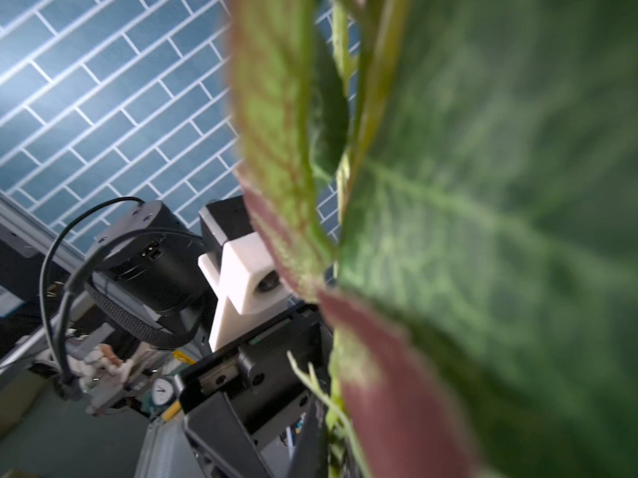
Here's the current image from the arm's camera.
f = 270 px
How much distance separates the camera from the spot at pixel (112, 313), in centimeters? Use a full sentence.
Along the camera's viewing axis, the spot at pixel (112, 313) is 17.6 centimetres out.
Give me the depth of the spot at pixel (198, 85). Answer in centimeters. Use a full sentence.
The camera sees the spot at pixel (198, 85) at a depth of 60.2 centimetres.
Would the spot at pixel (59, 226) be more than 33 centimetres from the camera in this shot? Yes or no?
yes
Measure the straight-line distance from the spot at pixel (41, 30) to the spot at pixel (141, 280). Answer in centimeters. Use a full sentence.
The estimated distance from the spot at pixel (141, 280) to the spot at pixel (41, 30) is 63.2 centimetres.
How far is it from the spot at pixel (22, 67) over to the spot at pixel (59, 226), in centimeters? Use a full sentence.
The distance separating the spot at pixel (22, 67) and the spot at pixel (59, 226) is roughly 27.8 centimetres.
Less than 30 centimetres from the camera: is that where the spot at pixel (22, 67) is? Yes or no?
no
